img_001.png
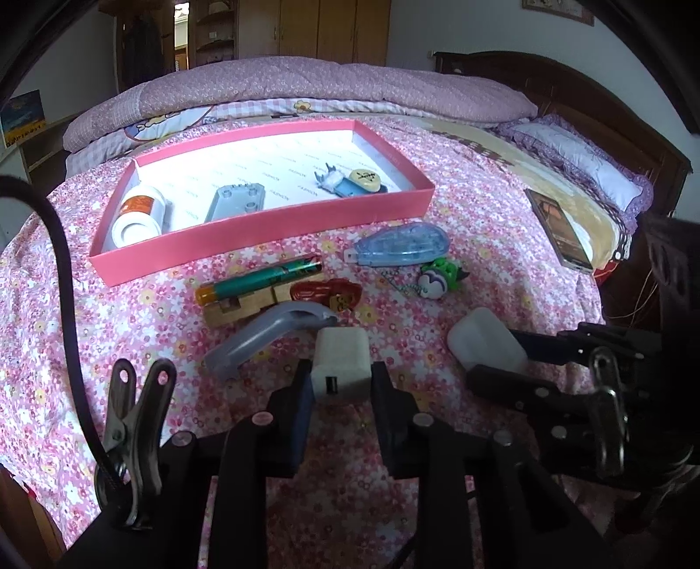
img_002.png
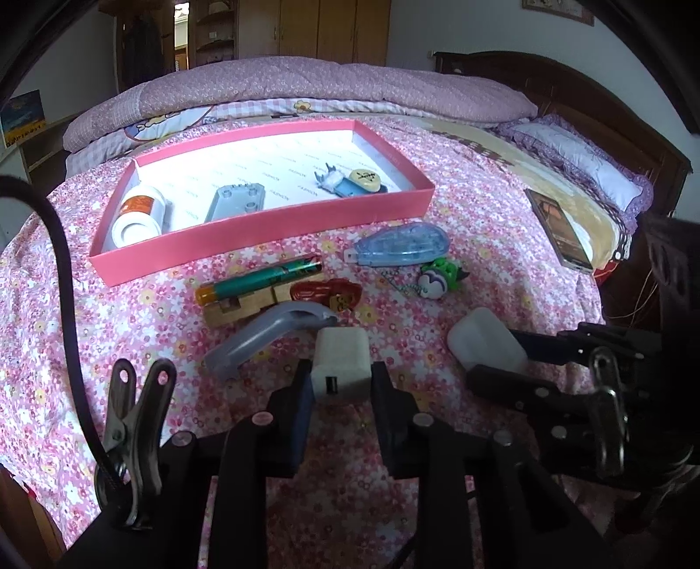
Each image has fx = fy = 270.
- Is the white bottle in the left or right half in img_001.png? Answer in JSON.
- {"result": "left"}
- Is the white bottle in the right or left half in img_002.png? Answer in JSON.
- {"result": "left"}
